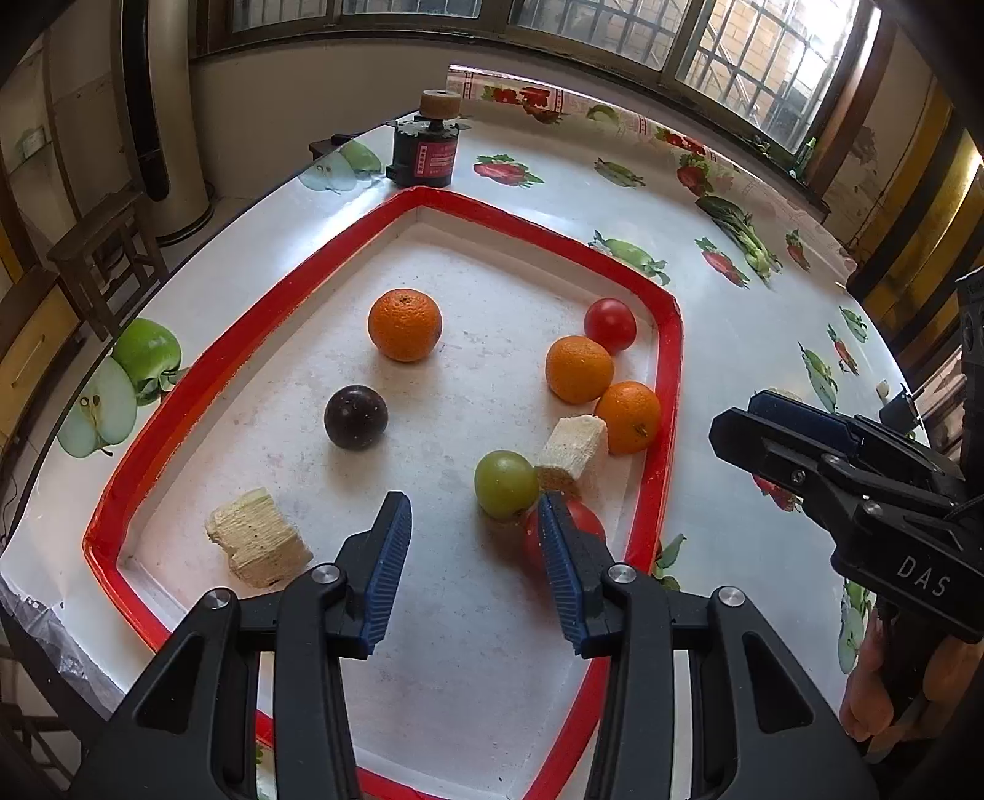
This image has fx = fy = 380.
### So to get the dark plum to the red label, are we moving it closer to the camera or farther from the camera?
farther

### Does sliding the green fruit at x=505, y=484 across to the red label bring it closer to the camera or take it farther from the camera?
farther

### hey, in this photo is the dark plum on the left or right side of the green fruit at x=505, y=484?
left

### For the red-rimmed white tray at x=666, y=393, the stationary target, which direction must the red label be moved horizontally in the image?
right

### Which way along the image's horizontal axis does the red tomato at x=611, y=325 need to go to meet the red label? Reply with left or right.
left

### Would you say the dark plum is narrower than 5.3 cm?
yep

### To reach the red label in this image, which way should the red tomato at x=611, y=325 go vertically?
up

